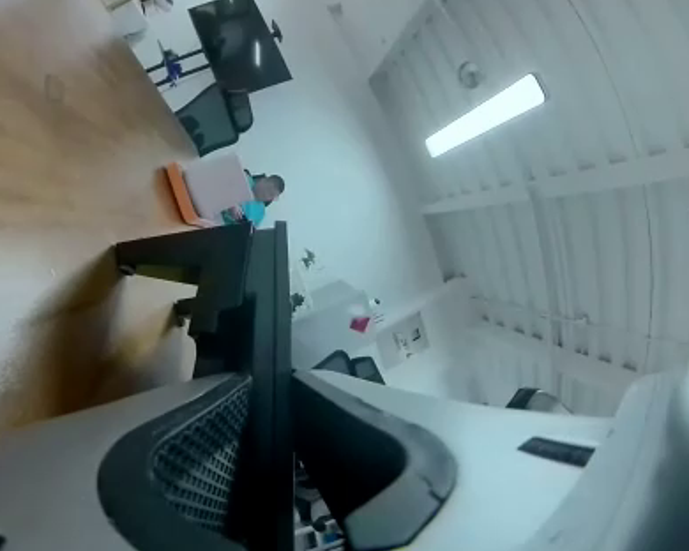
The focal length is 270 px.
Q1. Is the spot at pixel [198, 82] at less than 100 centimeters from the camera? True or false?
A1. False

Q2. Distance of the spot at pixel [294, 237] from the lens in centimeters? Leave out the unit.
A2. 304

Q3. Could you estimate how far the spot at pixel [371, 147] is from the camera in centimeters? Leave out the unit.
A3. 315

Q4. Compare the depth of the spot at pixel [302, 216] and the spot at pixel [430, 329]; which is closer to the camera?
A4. spot at pixel [302, 216]

